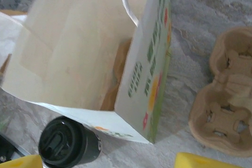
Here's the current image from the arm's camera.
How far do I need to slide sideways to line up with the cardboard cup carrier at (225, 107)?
0.208 metres right
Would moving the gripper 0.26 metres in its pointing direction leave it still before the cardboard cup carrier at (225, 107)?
no
